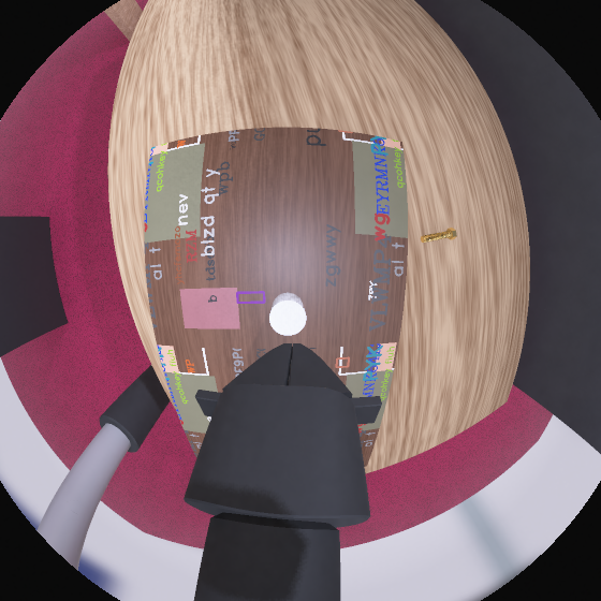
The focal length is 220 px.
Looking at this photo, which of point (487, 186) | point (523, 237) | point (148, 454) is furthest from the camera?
point (148, 454)

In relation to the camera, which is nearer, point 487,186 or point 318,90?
point 318,90

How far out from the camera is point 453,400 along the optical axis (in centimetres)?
27.4

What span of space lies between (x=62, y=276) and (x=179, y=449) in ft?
4.372

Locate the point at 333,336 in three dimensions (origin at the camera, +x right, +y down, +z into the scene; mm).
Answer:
(35, 38, 228)

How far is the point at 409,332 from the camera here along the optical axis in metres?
0.236

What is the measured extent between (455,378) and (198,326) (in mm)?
364

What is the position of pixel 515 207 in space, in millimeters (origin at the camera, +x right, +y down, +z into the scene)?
(351, -152, 207)

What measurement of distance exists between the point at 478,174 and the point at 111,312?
139.5 centimetres

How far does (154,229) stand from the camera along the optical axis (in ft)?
0.621

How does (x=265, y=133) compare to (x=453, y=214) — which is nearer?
(x=265, y=133)

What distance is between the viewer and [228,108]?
0.165 metres

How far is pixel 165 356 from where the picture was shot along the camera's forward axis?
8.74 inches

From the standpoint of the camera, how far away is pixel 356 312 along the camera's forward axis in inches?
8.81

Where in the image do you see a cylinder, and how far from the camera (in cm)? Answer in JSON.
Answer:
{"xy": [288, 314], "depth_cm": 18.4}

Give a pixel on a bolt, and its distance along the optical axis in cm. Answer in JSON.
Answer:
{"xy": [436, 235], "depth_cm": 20.2}

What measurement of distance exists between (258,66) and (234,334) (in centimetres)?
32.9

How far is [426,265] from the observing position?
0.719 feet

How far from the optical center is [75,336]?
83.2cm
